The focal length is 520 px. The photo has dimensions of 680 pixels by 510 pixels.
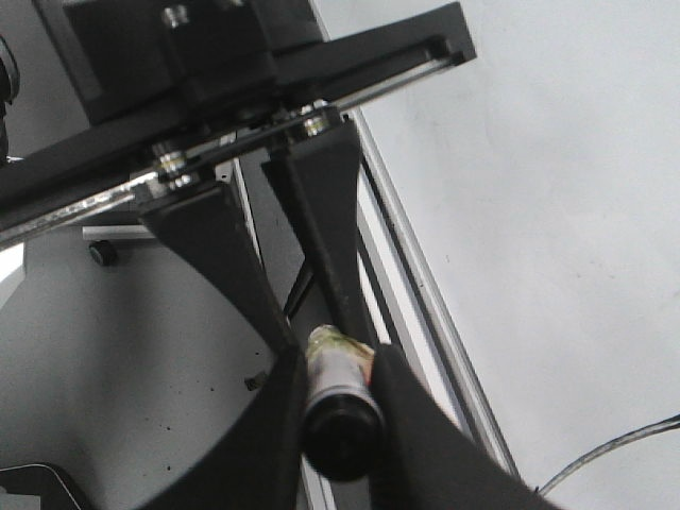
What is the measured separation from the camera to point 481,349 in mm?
358

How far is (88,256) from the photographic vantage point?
4.056 feet

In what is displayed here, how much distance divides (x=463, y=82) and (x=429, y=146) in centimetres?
5.7

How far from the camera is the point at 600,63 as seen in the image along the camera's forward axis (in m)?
0.264

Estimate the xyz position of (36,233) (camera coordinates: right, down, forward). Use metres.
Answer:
(-0.080, -0.003, 0.136)

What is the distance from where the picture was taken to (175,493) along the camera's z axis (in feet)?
0.208

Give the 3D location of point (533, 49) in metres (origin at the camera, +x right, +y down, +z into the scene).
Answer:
(0.110, -0.113, 0.305)

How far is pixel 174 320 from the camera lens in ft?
3.962

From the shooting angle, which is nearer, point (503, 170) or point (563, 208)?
point (563, 208)

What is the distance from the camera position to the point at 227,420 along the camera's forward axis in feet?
3.635

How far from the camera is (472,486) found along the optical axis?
0.065 m

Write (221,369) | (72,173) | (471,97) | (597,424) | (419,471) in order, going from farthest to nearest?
(221,369) > (471,97) > (597,424) > (72,173) > (419,471)

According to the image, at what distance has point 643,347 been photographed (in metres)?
0.249

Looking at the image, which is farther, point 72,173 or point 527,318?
point 527,318

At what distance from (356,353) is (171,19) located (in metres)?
0.087

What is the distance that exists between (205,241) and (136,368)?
109.6 cm

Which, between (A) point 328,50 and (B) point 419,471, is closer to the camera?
(B) point 419,471

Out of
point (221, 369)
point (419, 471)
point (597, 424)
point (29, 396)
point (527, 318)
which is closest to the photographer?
point (419, 471)

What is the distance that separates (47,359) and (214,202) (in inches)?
44.45

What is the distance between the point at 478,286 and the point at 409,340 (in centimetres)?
10.3

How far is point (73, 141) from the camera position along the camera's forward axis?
127 mm

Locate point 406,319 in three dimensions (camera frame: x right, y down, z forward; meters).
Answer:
(0.053, 0.064, 0.444)

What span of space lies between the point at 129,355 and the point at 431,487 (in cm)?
118.5
